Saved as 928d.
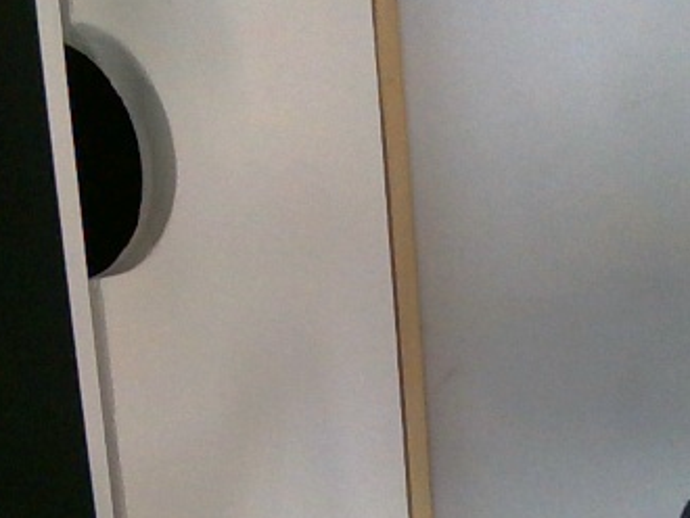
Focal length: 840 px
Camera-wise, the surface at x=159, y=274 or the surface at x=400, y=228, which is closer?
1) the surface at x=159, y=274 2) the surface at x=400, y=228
1) the surface at x=159, y=274

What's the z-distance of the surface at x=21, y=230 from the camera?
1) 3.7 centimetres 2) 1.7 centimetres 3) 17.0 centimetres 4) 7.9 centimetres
4) 7.9 centimetres

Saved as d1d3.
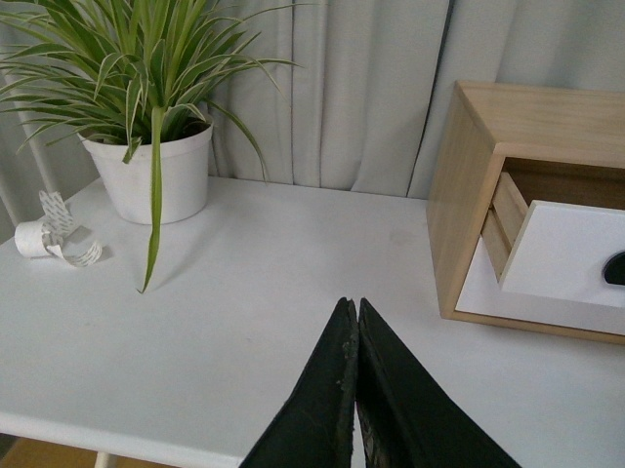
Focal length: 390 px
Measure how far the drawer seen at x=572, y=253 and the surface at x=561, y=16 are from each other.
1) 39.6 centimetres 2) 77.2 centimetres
1) 39.6 centimetres

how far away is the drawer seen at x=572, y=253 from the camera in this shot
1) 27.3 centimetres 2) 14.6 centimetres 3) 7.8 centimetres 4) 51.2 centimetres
1) 27.3 centimetres

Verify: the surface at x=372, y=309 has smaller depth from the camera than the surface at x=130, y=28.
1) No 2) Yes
2) Yes

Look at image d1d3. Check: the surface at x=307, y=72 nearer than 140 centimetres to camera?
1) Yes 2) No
1) Yes

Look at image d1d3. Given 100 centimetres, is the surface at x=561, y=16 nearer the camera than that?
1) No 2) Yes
2) Yes

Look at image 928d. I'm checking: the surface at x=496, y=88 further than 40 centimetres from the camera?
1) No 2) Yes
1) No

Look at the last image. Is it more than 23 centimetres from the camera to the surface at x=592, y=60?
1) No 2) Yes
2) Yes

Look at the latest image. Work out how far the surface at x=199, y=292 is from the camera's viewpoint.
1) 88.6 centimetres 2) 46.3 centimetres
2) 46.3 centimetres

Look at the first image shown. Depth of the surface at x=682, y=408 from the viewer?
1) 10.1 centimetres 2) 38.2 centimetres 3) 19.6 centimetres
3) 19.6 centimetres

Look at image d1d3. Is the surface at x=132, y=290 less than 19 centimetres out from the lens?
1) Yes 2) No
2) No

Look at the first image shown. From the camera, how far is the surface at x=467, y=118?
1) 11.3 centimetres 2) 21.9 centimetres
2) 21.9 centimetres

